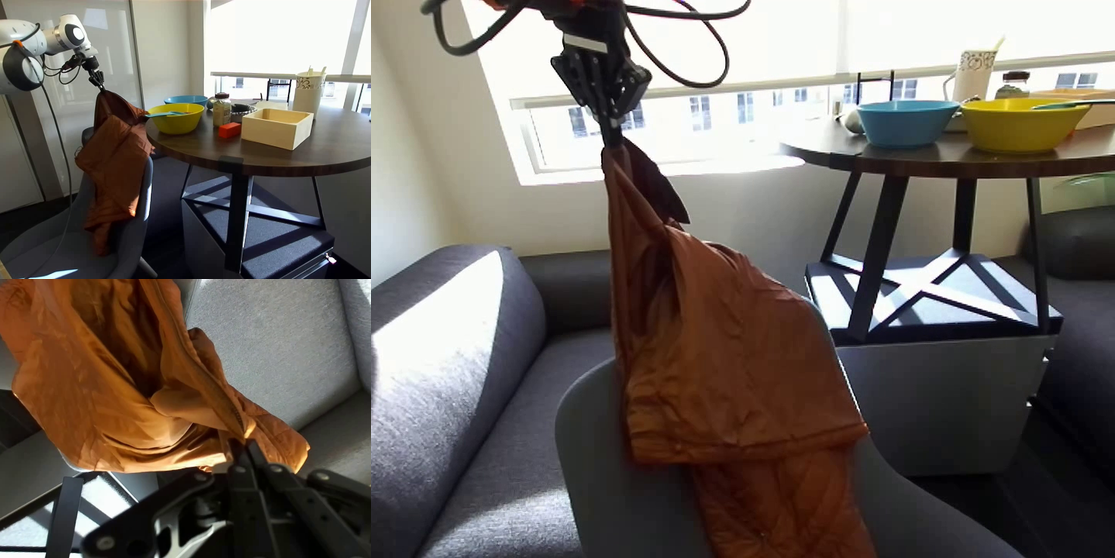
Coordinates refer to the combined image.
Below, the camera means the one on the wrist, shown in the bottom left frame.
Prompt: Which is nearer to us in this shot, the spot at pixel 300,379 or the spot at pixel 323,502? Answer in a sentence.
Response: The spot at pixel 323,502 is closer.

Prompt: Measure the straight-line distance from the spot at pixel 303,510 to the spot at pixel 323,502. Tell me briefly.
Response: About 0.9cm apart.

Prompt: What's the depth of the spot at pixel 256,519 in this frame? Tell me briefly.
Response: Roughly 8.7cm from the viewpoint.

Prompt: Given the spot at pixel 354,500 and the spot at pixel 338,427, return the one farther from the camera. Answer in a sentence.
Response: The spot at pixel 338,427 is deeper.

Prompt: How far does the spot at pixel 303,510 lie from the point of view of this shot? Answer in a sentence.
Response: The depth is 9.2cm.

